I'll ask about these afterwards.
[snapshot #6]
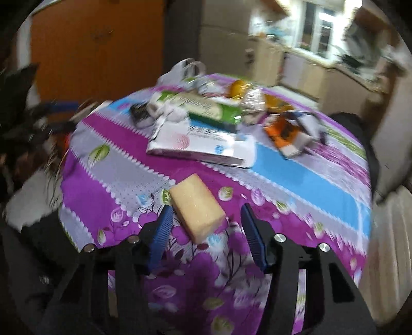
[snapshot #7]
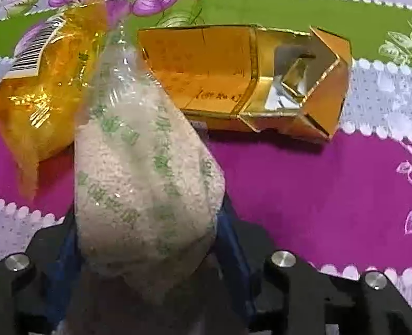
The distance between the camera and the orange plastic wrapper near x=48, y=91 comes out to 13cm.
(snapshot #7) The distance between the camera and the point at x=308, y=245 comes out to 12cm.
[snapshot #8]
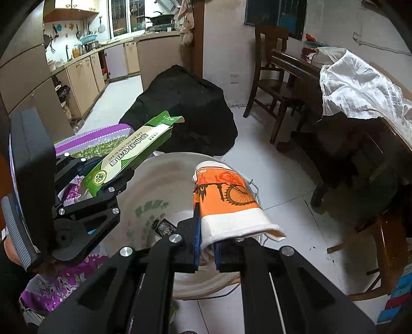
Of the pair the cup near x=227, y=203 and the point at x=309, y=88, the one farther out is the point at x=309, y=88.
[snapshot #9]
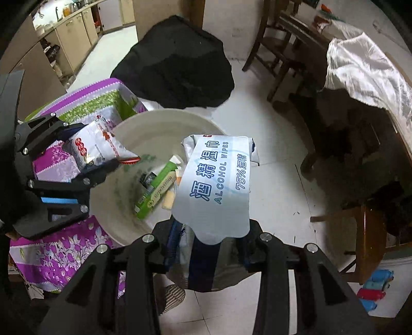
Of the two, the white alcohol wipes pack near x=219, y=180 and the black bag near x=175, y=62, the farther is the black bag.
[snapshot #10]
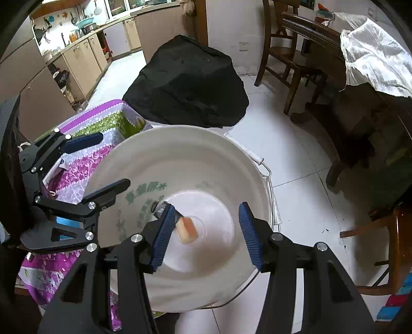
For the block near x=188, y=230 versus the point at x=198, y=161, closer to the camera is the point at x=198, y=161.
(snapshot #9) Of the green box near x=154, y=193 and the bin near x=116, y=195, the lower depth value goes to the bin.
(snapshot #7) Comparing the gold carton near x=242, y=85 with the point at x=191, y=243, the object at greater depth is the gold carton near x=242, y=85.
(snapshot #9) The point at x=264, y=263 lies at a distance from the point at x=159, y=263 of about 5cm.
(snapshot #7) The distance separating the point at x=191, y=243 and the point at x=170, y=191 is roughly 2cm.
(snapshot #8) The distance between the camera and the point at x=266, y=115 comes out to 149cm.
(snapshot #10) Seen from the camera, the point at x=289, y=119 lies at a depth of 99cm.
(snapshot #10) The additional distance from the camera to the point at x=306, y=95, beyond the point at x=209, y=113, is 22cm.
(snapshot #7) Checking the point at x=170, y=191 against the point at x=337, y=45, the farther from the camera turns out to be the point at x=337, y=45.
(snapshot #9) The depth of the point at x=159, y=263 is 6cm.
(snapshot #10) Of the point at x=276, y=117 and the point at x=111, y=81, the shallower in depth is the point at x=276, y=117.
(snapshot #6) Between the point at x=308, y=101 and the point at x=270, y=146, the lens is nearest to the point at x=270, y=146.
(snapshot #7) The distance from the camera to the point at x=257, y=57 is 14cm.
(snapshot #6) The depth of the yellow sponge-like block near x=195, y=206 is 12cm.
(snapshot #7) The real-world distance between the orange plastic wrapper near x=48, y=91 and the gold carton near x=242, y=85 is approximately 9cm.
